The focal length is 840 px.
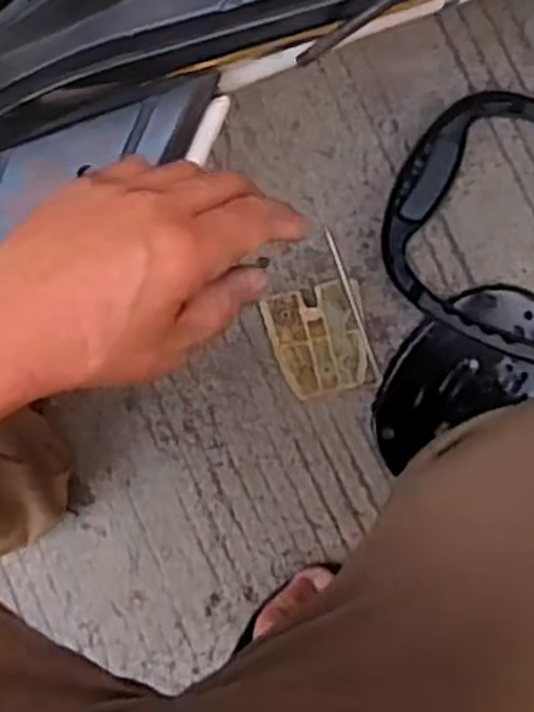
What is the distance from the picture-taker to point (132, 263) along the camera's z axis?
348 millimetres

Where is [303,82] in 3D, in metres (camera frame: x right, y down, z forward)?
(0.036, -0.264, 0.784)

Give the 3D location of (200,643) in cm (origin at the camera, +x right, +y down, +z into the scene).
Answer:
(-6.9, 27.5, 89.6)

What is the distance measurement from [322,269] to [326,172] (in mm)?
94

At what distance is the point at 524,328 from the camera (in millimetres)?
822

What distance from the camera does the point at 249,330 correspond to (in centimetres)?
83.3

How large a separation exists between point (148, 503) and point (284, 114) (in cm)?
40.9

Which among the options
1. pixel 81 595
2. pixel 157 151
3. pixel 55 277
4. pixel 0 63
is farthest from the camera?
pixel 81 595

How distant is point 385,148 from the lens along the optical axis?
2.626 feet

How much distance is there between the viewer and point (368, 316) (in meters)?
0.835

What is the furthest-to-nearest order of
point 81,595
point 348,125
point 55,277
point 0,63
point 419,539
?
point 81,595
point 348,125
point 419,539
point 0,63
point 55,277

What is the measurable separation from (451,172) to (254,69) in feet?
0.997

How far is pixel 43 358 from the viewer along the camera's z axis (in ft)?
1.130

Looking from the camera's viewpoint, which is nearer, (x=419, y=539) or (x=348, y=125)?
(x=419, y=539)

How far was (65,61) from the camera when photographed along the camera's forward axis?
445 millimetres

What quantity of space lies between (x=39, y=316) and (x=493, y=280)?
572 millimetres

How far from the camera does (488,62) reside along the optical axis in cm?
78.1

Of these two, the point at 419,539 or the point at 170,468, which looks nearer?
the point at 419,539

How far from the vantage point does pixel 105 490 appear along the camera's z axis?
34.49 inches

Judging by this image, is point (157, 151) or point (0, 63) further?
point (157, 151)

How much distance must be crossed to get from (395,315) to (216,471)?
0.769ft

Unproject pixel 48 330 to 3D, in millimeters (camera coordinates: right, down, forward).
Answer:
(-89, -11, 341)

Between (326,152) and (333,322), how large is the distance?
0.536 ft
